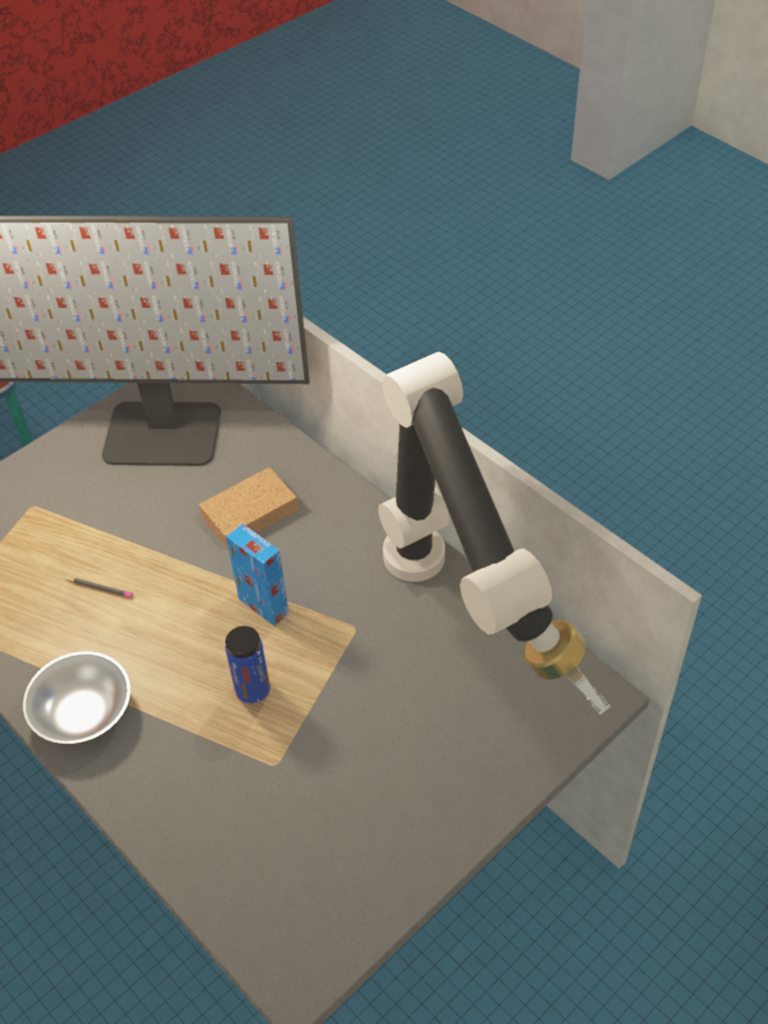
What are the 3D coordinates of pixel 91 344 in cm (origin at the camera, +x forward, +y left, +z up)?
(226.7, 54.1, 31.0)

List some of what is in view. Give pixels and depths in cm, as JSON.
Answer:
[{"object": "pencil", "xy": [101, 587], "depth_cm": 219.6}]

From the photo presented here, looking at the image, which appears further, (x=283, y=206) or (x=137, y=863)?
(x=283, y=206)

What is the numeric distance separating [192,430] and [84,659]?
1.872 ft

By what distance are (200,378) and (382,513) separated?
46.9 centimetres

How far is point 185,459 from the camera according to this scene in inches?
94.18

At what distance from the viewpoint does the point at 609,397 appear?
3496 millimetres

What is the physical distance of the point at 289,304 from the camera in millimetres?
2173

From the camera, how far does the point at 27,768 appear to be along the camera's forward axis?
109.65 inches

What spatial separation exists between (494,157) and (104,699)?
9.320 ft

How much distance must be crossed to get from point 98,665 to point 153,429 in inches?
22.42

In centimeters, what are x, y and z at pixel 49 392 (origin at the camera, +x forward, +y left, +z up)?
(357.7, 97.7, 34.9)

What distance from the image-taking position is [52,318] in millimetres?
2222

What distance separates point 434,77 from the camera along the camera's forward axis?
4.619m

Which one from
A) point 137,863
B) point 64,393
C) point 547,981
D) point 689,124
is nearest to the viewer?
point 137,863

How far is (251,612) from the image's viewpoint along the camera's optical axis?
2.163 m

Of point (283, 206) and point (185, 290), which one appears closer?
point (185, 290)

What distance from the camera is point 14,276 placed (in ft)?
7.055
